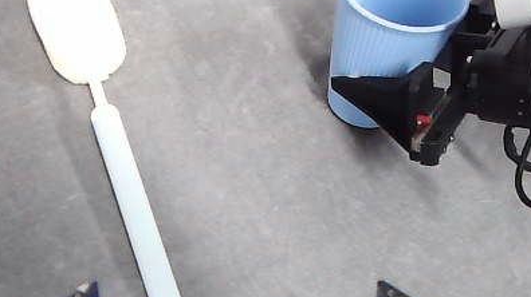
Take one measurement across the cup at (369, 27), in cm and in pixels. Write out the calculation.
Physical size: about 6.7 cm
Edges: (336, 5), (422, 62)
Apparent size = sqrt((422 - 336)^2 + (62 - 5)^2) = 103 px
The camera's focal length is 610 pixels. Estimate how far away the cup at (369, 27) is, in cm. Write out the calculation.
Distance from the camera = focal length * physical size / apparent size = 610 * 6.7 / 103 = 39.7 cm
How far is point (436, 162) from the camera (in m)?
0.38
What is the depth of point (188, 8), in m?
0.50
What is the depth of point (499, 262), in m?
0.44
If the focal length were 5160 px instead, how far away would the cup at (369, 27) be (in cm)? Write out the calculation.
Distance from the camera = focal length * physical size / apparent size = 5160 * 6.7 / 103 = 335.7 cm
